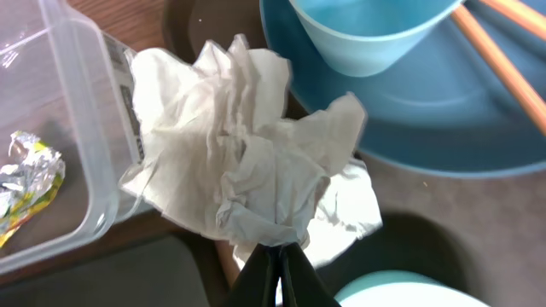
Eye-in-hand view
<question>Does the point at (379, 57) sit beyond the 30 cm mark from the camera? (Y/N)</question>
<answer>N</answer>
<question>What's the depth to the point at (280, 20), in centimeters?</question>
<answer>15.8 cm</answer>
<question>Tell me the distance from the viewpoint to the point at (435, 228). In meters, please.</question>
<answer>0.175 m</answer>
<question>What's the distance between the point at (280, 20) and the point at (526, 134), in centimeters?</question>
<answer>14.6 cm</answer>
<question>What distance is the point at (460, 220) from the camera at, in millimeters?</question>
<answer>172 mm</answer>
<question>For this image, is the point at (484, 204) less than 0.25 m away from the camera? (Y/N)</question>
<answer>Y</answer>
